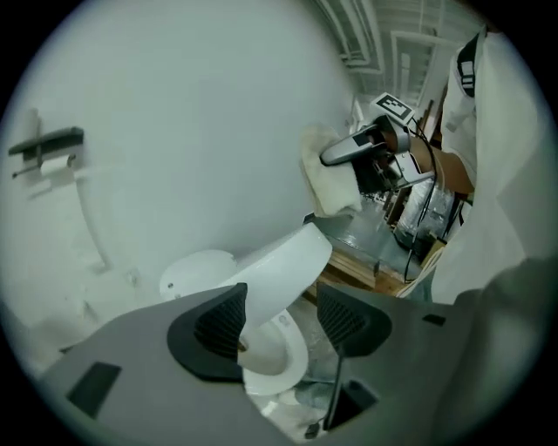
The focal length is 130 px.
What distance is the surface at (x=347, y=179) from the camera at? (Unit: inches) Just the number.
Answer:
7.2
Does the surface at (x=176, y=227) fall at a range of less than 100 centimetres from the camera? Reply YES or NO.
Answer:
YES
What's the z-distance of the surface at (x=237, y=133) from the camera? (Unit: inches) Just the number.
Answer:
21.7
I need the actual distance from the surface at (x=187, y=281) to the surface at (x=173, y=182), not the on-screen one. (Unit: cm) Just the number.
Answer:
39.4
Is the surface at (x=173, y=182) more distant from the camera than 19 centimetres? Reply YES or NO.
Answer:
YES
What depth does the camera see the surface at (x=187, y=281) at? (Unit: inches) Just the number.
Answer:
15.6
